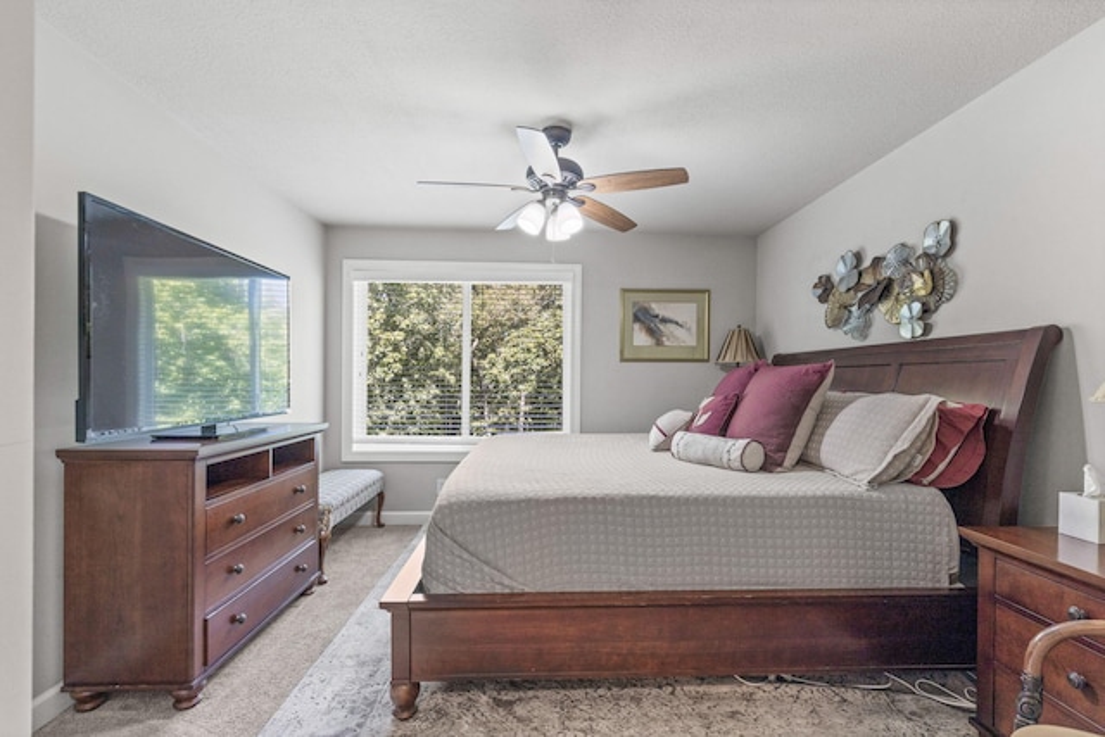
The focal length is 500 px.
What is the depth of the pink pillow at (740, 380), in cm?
297.9
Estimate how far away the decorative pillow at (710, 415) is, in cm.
267.8
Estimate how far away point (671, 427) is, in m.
2.928
